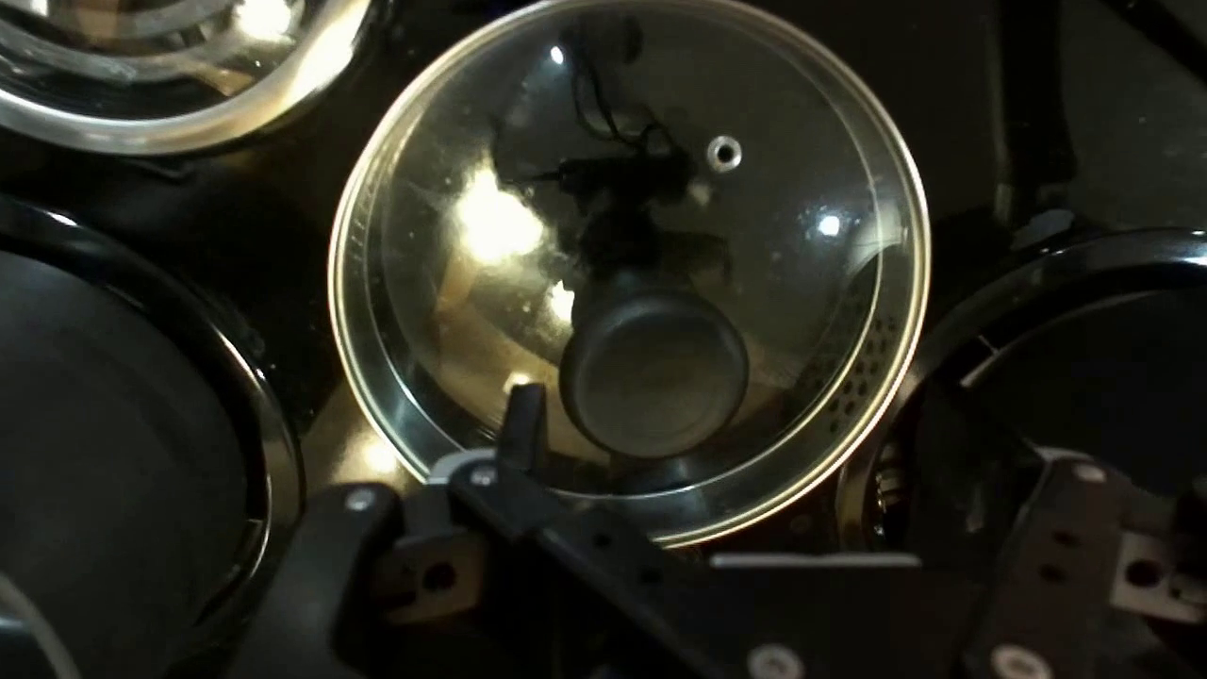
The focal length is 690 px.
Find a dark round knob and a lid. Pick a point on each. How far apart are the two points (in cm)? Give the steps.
Dark round knob: at (655, 371), depth: about 18.3 cm
Lid: at (630, 223), depth: about 25.6 cm
Offset in the image plane: about 5.2 cm
Depth offset = 25.6 - 18.3 = 7.3 cm
Total distance = sqrt(offset in the image plane^2 + depth offset^2) = sqrt(5.2^2 + 7.3^2) = 9.0 cm
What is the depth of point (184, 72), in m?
0.21
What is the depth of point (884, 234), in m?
0.24
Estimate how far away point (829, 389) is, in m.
0.28
